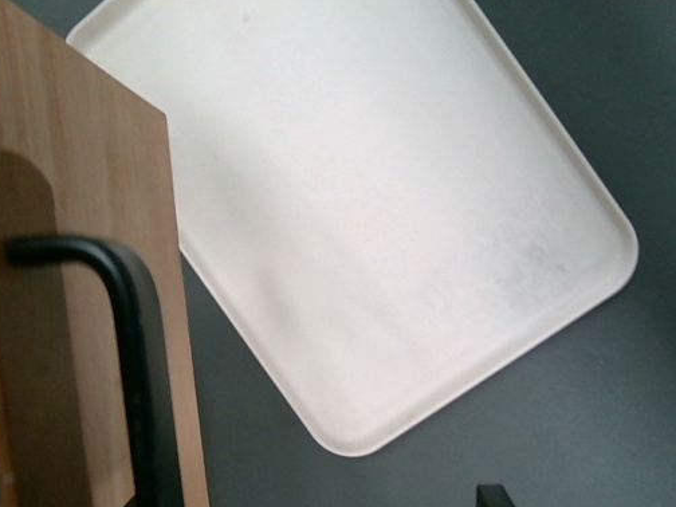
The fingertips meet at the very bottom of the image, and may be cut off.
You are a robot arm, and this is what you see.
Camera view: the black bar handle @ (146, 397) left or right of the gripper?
Left

